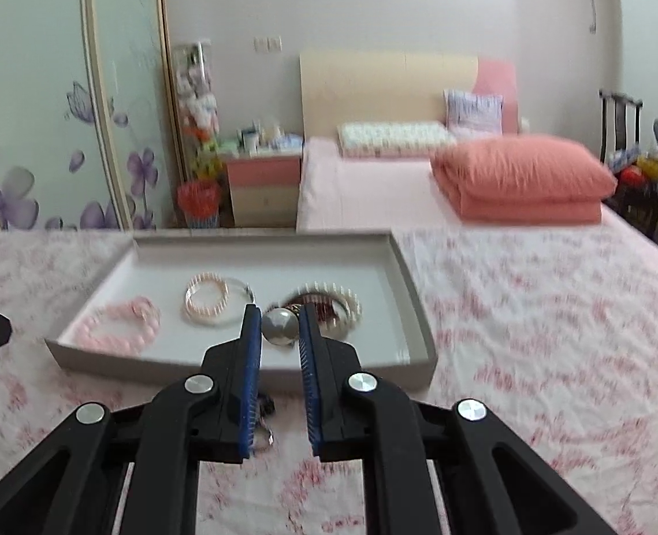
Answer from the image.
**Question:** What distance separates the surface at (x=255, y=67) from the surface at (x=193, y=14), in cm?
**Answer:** About 57.6 centimeters

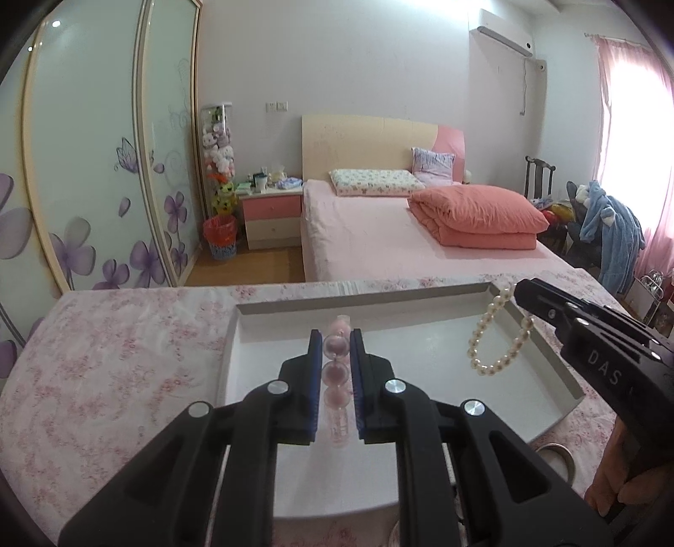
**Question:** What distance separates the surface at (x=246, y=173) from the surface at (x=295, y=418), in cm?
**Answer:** About 221.4 centimeters

